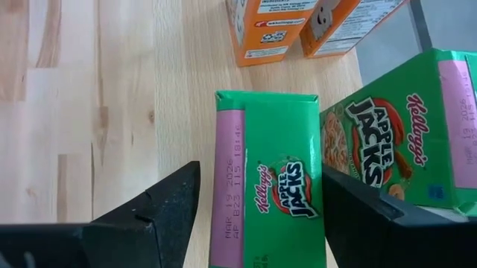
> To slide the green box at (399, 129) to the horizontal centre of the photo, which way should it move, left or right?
Left.
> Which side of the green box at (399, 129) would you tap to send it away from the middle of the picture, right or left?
Left.
